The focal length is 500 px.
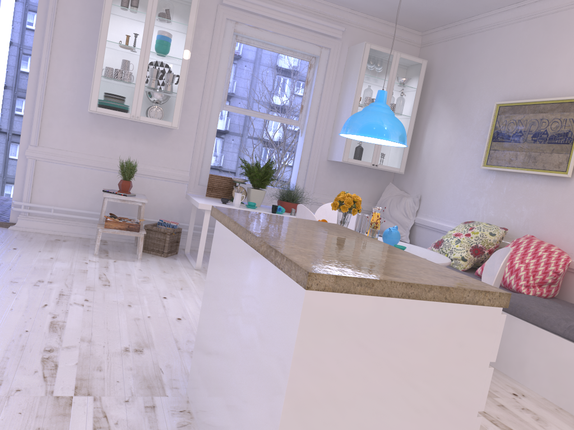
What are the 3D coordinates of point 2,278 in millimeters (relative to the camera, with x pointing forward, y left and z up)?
(3311, 1895, -424)

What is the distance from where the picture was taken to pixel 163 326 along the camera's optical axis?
2.99m

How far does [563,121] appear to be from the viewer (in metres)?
3.94

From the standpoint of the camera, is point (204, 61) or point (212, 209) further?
point (204, 61)

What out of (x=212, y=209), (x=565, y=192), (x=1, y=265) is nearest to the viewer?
(x=212, y=209)

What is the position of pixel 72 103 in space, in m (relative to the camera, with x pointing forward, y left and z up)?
(4.82, 2.08, 1.08)

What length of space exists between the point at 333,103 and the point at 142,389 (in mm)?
4282

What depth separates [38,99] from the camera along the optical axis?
470cm

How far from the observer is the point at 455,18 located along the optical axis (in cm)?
524

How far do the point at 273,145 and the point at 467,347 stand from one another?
6200 millimetres

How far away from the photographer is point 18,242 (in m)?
4.34

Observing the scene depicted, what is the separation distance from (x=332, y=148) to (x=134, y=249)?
8.07 ft

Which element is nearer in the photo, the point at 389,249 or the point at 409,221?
the point at 389,249

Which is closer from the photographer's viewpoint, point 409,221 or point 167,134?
point 167,134

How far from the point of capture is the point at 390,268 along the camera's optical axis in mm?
1488

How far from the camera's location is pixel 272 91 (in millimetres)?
5635

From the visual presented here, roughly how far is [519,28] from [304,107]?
2.33 meters

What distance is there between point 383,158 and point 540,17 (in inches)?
80.0

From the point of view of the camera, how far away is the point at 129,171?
15.0ft

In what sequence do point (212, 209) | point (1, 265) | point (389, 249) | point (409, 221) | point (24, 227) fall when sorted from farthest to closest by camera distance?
1. point (409, 221)
2. point (24, 227)
3. point (1, 265)
4. point (212, 209)
5. point (389, 249)

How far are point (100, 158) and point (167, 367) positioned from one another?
3.12 meters

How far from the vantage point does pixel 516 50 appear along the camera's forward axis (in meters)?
4.58

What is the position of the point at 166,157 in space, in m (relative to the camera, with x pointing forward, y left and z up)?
(5.21, 1.26, 0.61)
